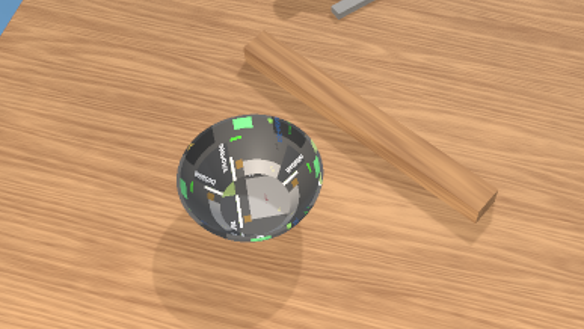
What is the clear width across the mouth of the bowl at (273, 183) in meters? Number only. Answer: 0.122
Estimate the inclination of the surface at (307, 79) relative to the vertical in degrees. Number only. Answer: 89
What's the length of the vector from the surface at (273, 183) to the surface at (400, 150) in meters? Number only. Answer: 0.123
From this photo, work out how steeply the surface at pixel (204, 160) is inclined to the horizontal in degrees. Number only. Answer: 63
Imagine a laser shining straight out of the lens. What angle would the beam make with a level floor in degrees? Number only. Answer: 58
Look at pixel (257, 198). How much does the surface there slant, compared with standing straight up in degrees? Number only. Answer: 90
